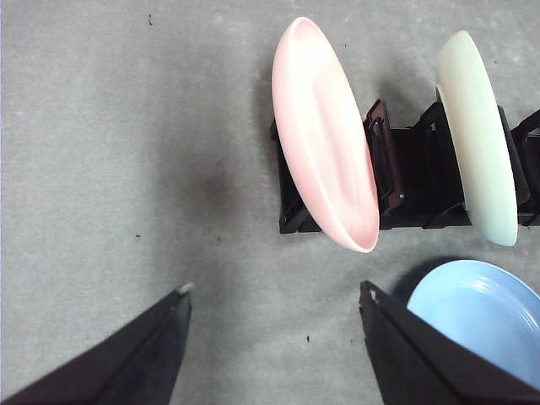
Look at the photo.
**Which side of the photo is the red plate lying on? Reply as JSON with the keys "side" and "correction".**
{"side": "right", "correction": "The plate lying on the surface is light blue, not red."}

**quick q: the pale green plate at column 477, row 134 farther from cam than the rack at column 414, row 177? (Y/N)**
N

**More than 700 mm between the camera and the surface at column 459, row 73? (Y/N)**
N

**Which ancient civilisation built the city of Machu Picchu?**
Machu Picchu was built by the Inca civilisation, in the 15th century.

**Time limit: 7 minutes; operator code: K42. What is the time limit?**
The time limit is 7 minutes.

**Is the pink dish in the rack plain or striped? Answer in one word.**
Plain

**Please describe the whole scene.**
A gripper's two dark fingers reach in over a grey surface with a few small dark specks. A black rack holds a pink dish and a pale green dish on their edges. A light blue dish lies at the lower right, partly out of view.

